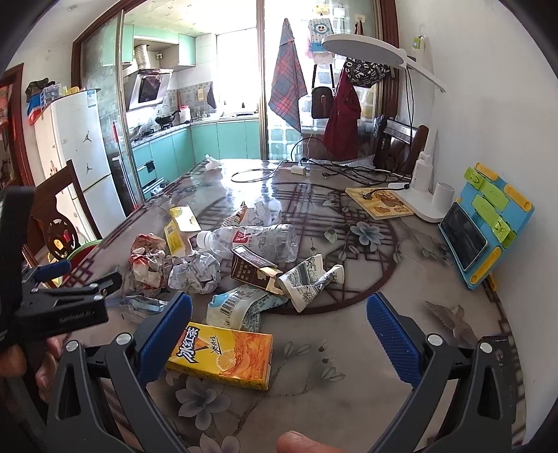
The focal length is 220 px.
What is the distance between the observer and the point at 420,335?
0.068 meters

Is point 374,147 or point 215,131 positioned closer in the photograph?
point 374,147

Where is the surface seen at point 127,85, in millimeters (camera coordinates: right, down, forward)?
(-1834, -1791, 1595)

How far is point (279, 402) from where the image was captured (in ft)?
0.565

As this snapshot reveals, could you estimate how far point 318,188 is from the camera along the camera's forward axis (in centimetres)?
58.1

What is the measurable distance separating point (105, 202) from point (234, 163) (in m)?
1.525

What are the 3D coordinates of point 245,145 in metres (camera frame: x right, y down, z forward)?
(-0.458, -1.192, 2.651)

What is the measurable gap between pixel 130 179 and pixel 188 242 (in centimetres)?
172.7

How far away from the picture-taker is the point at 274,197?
0.537 m

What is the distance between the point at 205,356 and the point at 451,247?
0.466 m

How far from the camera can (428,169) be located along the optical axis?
0.481 metres

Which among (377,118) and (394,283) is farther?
(377,118)

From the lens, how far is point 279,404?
0.558 ft

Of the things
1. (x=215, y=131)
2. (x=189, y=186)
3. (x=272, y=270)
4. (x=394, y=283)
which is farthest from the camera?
(x=215, y=131)

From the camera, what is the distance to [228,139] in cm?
262.6

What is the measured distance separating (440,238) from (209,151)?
299.0cm

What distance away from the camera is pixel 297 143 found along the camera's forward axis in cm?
119.4
